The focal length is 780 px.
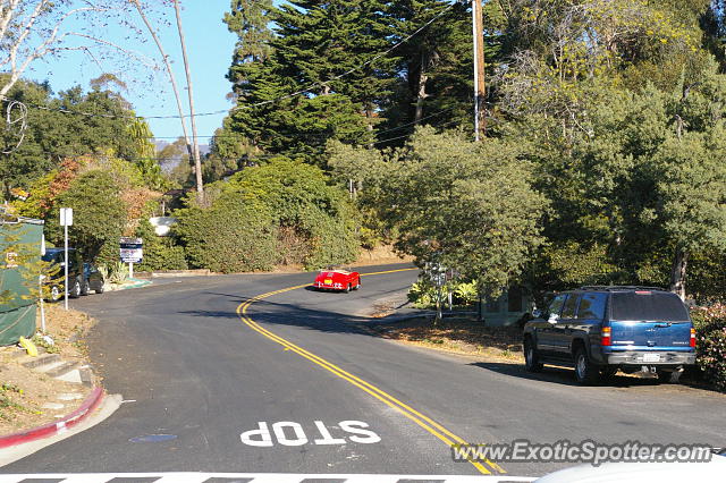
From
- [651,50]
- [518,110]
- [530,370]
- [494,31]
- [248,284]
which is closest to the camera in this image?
[530,370]

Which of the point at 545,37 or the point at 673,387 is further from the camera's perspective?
the point at 545,37

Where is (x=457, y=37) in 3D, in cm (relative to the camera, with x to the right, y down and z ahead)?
(699, -1503, 5769)

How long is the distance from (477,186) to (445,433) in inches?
533

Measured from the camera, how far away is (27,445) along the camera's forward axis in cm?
1042

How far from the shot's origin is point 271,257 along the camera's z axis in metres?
57.2

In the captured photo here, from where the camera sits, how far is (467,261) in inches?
962

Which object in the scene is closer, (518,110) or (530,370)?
(530,370)

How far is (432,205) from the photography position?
2520cm

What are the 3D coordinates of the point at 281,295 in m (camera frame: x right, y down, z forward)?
(-4.55, 3.02, 43.84)

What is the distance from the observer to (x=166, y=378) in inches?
662

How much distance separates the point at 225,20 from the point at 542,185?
62.3 metres

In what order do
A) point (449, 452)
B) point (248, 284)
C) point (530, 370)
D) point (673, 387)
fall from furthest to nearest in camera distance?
point (248, 284) > point (530, 370) > point (673, 387) > point (449, 452)

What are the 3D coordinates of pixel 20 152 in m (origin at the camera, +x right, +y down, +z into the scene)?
(-30.09, -7.83, 68.75)

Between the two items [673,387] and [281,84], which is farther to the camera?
[281,84]

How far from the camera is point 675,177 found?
18.0m

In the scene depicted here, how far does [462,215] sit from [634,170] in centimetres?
581

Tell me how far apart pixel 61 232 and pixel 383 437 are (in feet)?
130

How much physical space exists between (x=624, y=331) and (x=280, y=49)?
52.8 metres

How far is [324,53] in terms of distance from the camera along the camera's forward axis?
63656mm

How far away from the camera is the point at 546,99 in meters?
27.5

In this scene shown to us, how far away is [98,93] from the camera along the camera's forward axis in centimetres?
7838

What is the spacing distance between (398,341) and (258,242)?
30930 mm
